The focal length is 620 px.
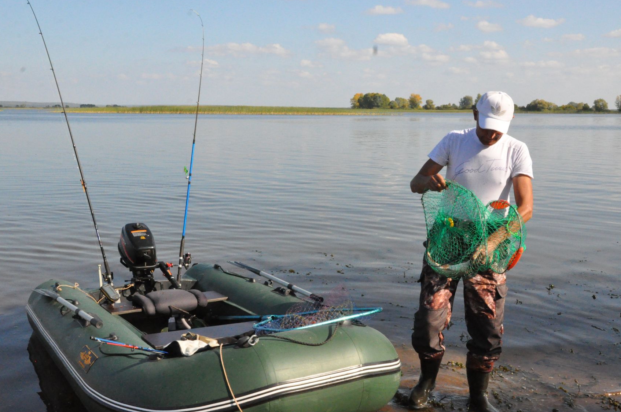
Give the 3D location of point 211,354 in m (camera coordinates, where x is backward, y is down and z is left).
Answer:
(-3.55, 0.85, 0.56)

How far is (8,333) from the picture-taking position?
5.69 m

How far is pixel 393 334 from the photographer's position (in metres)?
5.69

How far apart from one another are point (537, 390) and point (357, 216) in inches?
260

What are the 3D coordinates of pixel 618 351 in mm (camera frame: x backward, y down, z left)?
(-5247, 1234, -2608)

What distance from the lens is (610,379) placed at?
4.74 metres

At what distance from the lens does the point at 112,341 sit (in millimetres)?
3864

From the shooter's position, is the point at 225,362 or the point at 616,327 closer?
the point at 225,362

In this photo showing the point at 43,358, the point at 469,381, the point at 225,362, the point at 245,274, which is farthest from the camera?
the point at 245,274

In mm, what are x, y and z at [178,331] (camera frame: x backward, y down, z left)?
(-4444, 894, 942)

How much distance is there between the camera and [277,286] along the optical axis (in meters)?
6.25

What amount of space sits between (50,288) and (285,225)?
5.38 metres

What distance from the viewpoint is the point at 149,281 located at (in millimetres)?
5536

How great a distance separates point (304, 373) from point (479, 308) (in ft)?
3.86

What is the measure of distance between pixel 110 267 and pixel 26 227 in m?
2.91

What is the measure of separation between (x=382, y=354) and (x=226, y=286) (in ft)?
6.68

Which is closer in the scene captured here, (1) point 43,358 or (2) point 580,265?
(1) point 43,358

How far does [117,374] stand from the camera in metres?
3.61

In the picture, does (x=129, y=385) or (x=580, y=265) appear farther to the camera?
(x=580, y=265)

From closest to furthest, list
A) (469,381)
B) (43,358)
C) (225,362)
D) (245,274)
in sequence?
(225,362) → (469,381) → (43,358) → (245,274)

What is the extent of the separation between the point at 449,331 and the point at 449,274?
2155 mm

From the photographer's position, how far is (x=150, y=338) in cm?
433

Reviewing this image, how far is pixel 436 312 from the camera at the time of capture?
390 centimetres
